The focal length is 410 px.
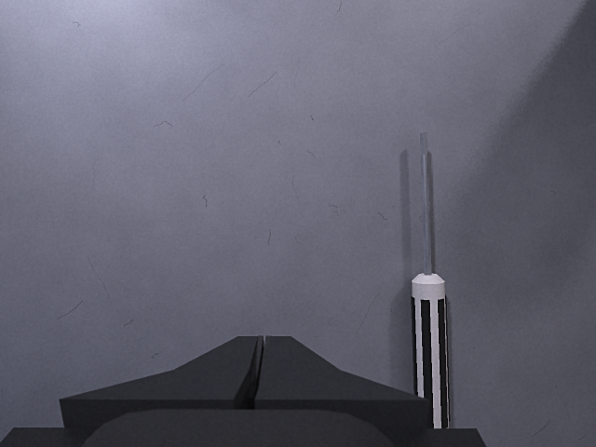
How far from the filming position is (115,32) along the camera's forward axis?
0.568ft

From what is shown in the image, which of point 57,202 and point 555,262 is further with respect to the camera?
point 555,262

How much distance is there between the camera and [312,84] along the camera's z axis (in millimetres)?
186

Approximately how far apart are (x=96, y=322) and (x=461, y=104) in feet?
0.631

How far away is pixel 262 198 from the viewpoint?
184 mm

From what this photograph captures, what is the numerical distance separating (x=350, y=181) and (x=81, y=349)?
13.8 cm

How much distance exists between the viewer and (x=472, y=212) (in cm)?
19.9

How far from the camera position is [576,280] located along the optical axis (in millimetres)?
209

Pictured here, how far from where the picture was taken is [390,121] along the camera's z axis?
0.192m

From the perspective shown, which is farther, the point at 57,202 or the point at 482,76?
the point at 482,76

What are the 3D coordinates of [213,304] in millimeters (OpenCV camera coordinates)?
(-37, 36, 183)

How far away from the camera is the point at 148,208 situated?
17.7 cm

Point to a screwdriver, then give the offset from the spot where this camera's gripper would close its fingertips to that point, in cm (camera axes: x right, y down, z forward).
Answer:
(429, 320), offset (6.8, 0.6, 5.9)

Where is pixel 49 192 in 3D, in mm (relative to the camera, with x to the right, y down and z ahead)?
(-103, -13, 171)

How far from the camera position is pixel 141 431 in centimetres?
6.3

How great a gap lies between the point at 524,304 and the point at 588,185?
6.8cm

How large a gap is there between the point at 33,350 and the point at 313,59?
0.570ft
